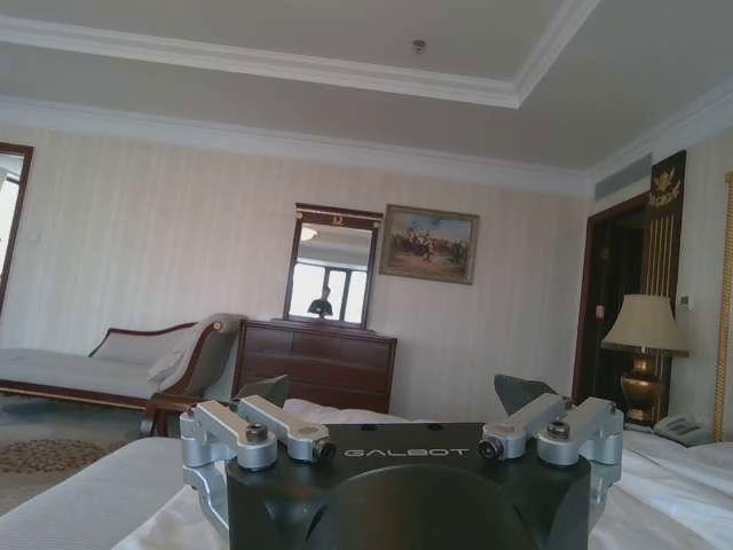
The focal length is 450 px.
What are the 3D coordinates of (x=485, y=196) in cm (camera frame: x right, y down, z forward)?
(100.7, -71.8, 386.3)

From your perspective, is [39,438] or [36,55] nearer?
[39,438]

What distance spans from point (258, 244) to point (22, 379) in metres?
1.835

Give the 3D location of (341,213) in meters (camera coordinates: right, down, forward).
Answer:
(-0.208, -0.551, 3.738)

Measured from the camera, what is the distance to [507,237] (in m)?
3.840

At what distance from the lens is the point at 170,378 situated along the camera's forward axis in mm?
2988

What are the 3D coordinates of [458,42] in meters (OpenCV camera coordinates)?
(0.515, -1.336, 2.531)

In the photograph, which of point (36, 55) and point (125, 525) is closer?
point (125, 525)

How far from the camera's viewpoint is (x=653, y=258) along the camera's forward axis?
2.856 meters

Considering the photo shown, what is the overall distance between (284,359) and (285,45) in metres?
2.064

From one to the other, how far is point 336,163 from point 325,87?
91.8cm

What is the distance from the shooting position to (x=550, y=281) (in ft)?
12.525

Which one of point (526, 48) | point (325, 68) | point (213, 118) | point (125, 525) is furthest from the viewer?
point (213, 118)

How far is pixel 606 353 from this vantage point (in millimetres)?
3504

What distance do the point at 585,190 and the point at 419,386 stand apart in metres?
2.198

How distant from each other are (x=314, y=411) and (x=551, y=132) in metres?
2.649

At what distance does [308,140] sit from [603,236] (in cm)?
256.1

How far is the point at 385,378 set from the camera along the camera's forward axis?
325.0 cm

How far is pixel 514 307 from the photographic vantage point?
3.792 metres

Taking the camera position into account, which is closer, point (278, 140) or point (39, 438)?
point (39, 438)

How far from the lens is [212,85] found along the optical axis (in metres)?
3.129

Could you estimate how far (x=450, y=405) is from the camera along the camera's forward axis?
371.2 cm

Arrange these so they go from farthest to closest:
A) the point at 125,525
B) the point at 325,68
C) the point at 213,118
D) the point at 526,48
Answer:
the point at 213,118
the point at 325,68
the point at 526,48
the point at 125,525
